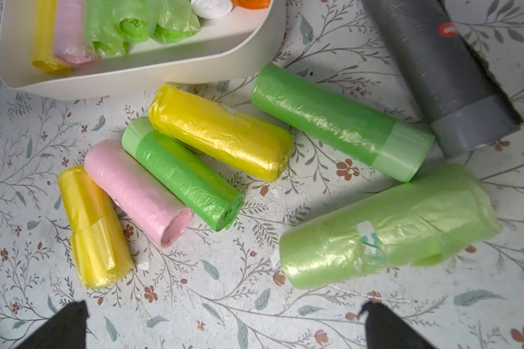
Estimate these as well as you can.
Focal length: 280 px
[request] How far forward is the grey roll near (435,57), measured from the fingertips along where the gripper points?
[reply] 0.158 m.
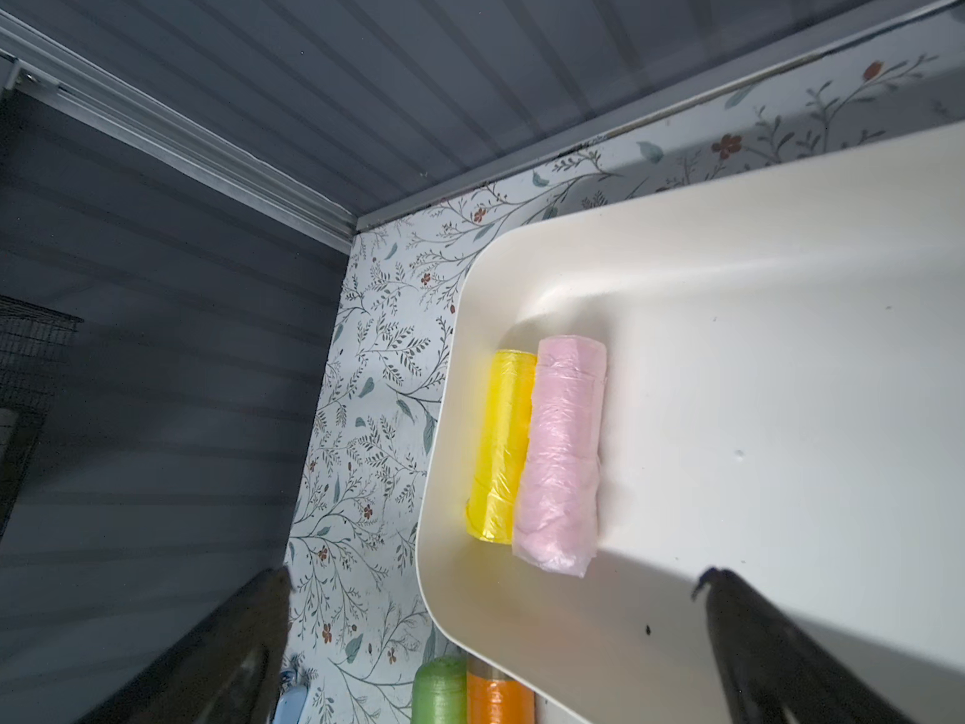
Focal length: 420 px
[request] How far forward is the yellow roll near (499,440), measured from the fingertips along where the gripper points?
[reply] 0.183 m.
